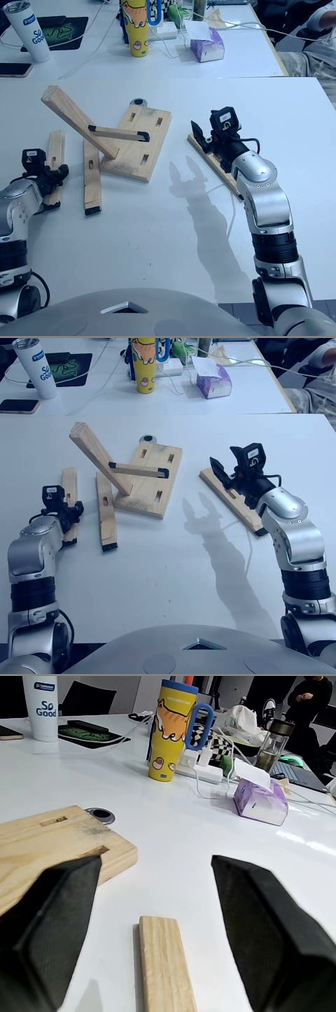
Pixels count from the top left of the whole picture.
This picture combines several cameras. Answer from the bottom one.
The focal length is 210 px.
The camera is separated from the leg @ (164, 963) by 0.167 m.
Looking through the camera, the board @ (6, 857) is about 0.206 m away.
Subtracting the depth of the point at (84, 900) from that of the point at (223, 795) gives 0.511 m.
In the real scene, the point at (84, 900) and the board @ (6, 857) are separated by 0.183 m, point to point.
